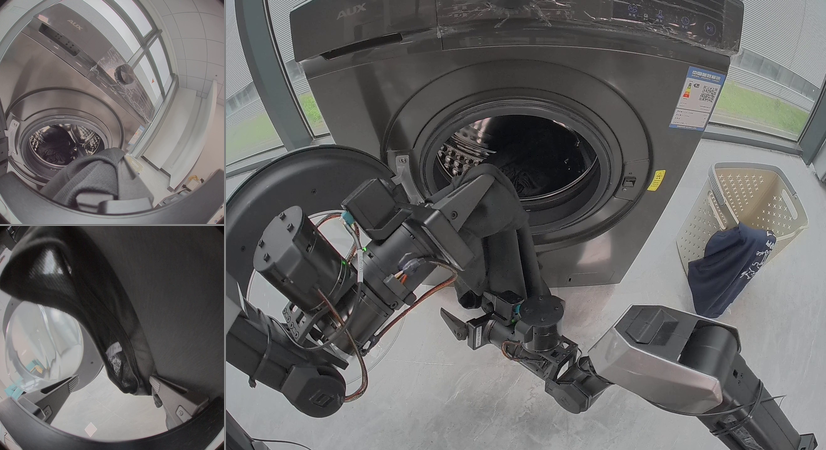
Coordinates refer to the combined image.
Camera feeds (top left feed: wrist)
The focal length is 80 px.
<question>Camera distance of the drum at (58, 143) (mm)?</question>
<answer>432 mm.</answer>
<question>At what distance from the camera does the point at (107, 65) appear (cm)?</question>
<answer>16.7 cm.</answer>
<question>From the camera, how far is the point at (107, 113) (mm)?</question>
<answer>237 mm.</answer>
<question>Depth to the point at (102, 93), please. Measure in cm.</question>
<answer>19.3 cm.</answer>
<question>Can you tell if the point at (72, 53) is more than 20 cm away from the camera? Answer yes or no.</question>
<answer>No.</answer>
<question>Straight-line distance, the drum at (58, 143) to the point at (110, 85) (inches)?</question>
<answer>20.5 in.</answer>
